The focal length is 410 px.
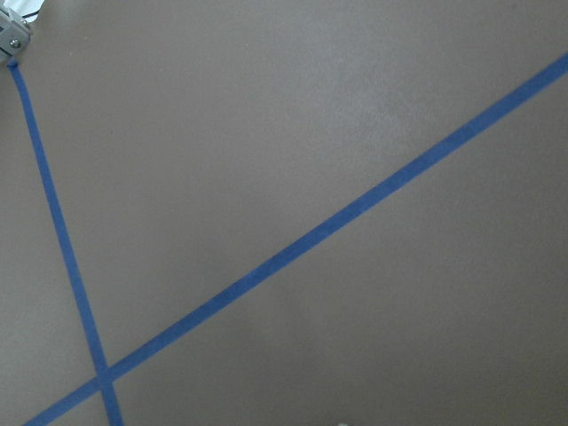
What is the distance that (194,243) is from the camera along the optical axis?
0.958ft

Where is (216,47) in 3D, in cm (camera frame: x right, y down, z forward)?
(-5.7, -13.9, 34.8)

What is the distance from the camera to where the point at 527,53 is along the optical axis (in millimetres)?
253

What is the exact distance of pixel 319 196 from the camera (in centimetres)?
27.1

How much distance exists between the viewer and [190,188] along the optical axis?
30.9 cm

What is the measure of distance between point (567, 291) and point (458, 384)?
0.238 ft

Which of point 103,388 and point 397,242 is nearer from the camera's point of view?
point 397,242

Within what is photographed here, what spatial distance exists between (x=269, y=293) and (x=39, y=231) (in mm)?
222

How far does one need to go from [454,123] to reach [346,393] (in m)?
0.17

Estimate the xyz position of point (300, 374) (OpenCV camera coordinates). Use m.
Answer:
(0.009, 0.095, 0.238)

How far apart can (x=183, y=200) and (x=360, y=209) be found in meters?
0.13

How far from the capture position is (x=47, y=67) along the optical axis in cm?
42.3

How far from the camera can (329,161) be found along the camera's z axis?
0.907 feet

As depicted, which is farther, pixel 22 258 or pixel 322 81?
pixel 22 258

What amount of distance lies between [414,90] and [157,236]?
0.21m

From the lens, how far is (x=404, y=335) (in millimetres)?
226

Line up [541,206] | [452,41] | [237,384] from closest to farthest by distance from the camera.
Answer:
[541,206]
[237,384]
[452,41]

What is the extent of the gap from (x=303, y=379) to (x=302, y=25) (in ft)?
0.85

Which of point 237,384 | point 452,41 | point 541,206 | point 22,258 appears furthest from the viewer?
point 22,258

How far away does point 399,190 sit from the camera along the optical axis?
0.25 m

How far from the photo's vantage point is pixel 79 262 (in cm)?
32.4

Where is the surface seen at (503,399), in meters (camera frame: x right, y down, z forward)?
(0.108, 0.093, 0.201)

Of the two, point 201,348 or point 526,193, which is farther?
point 201,348
